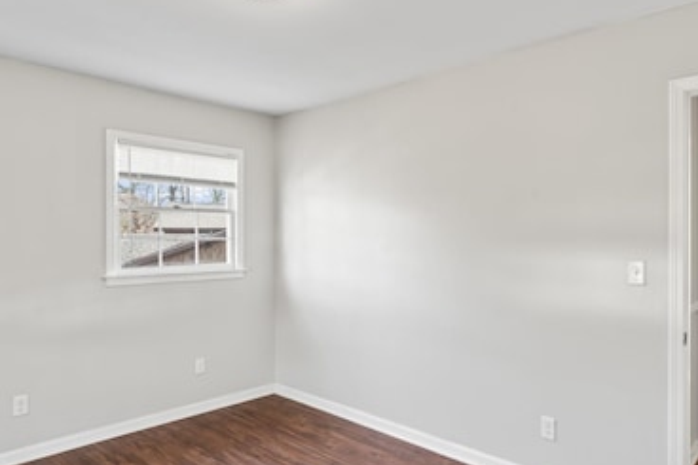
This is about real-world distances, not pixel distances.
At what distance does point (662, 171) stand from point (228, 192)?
339cm

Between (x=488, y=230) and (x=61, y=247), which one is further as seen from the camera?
(x=61, y=247)

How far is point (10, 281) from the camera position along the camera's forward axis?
3.42 m

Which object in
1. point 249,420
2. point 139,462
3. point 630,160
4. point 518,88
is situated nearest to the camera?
point 630,160

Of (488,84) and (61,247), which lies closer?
(488,84)

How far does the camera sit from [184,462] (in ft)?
11.0

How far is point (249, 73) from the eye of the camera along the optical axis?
350 centimetres

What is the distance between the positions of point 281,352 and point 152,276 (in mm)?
1328

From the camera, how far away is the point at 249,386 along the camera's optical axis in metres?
4.54

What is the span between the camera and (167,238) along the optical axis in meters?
4.18

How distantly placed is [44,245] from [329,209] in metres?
1.94

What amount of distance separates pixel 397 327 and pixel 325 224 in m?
1.10

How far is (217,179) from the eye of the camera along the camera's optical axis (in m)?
4.43

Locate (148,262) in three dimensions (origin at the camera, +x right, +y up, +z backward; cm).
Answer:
(-150, -23, -408)

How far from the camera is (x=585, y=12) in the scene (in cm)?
236

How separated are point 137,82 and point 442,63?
86.8 inches

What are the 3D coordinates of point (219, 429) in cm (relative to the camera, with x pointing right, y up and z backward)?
(-93, -145, -386)

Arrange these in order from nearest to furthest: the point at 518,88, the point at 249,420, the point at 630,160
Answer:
the point at 630,160, the point at 518,88, the point at 249,420

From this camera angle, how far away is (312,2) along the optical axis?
96.0 inches

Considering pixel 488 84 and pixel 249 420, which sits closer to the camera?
pixel 488 84

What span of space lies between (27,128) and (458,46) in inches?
109

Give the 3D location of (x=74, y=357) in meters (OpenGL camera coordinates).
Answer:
(-1.82, -0.84, -3.66)

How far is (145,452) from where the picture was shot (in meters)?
3.52
